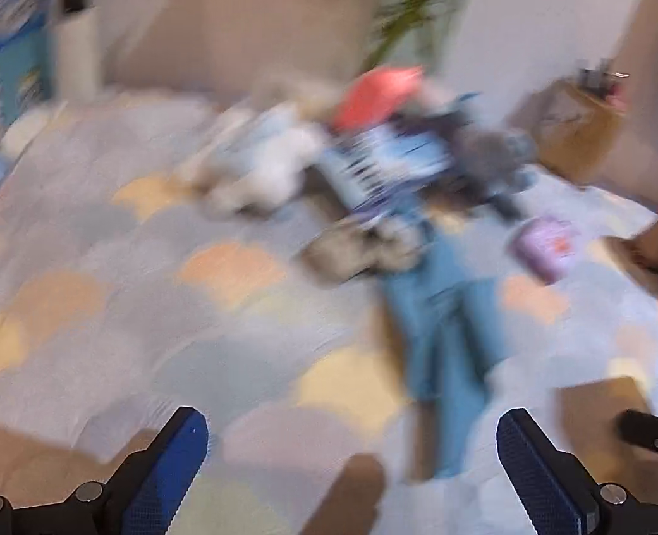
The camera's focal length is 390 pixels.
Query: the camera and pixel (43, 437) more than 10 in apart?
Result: No
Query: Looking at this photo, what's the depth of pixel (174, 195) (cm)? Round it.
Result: 24
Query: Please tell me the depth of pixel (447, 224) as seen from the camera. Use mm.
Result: 270
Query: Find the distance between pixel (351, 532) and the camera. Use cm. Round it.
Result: 12
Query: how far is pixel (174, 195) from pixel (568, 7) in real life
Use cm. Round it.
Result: 46
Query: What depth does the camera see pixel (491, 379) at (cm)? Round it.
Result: 16
